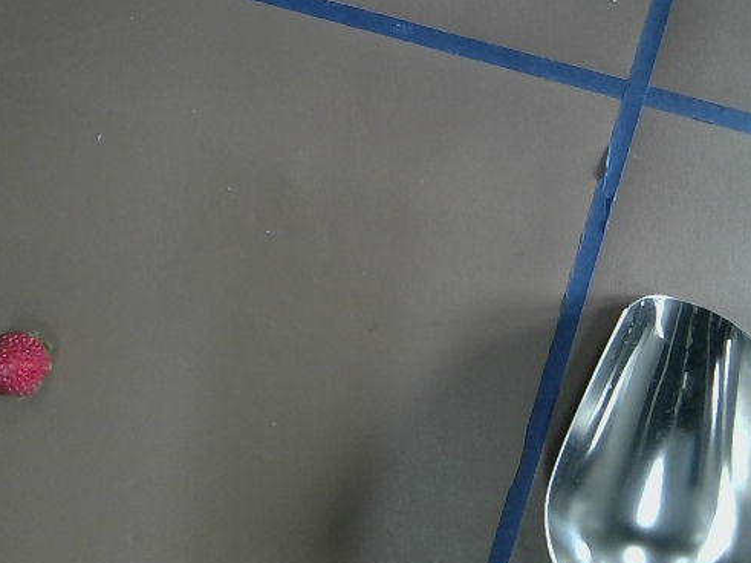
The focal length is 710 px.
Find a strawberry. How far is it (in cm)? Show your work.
Position in the image: (14, 357)
Opposite edges: (16, 332), (16, 395)
Apparent size = 395 - 332 = 63 px
Actual size ≈ 3.1 cm
Depth = focal length × actual size / apparent size = 710 × 3.1 / 63 = 34.9 cm
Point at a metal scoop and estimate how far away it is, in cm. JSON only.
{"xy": [659, 482], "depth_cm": 32.7}
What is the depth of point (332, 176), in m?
0.36
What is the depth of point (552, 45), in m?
0.35
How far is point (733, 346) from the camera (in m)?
0.33
